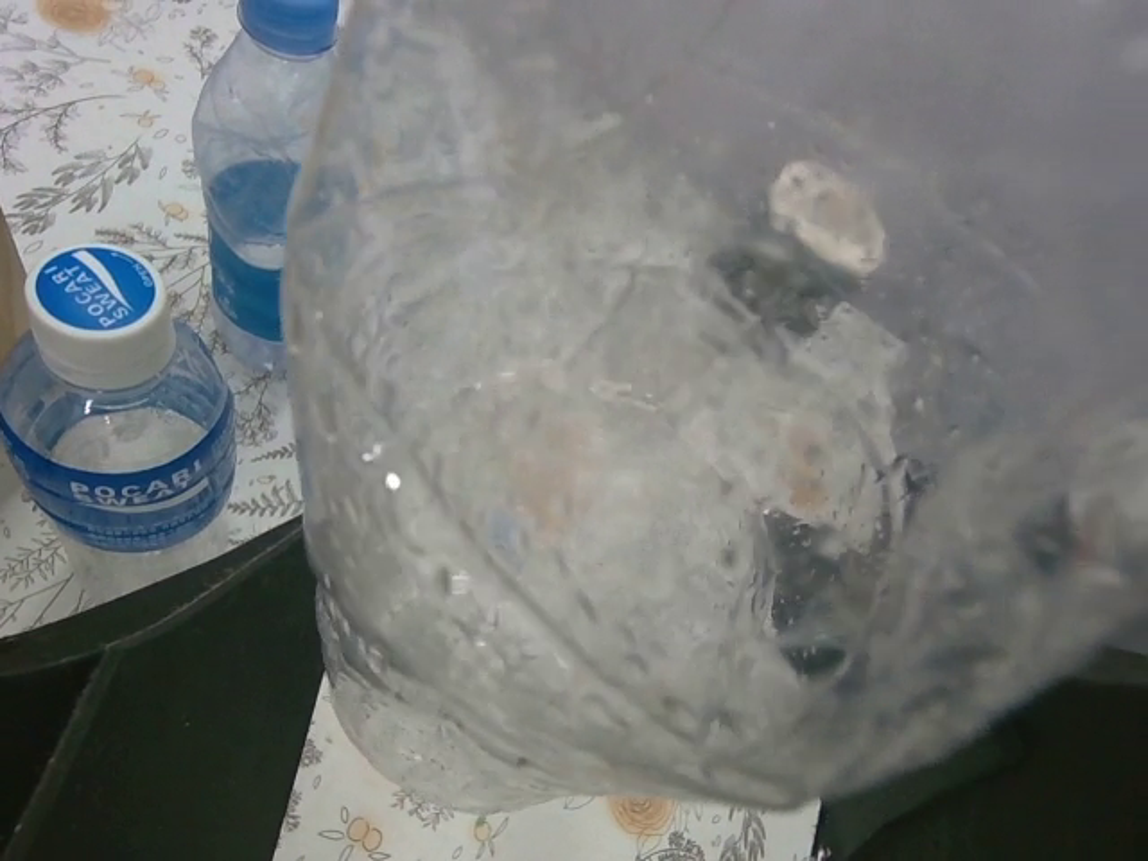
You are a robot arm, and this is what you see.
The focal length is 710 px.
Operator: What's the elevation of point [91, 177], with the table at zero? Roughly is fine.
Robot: Approximately 0 mm.
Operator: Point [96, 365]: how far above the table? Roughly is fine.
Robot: Approximately 199 mm.
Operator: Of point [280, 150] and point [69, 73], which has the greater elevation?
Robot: Point [280, 150].
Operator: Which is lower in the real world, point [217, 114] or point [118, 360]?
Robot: Point [217, 114].
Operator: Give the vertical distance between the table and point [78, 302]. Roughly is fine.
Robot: Approximately 211 mm.
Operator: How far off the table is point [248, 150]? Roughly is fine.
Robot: Approximately 159 mm.
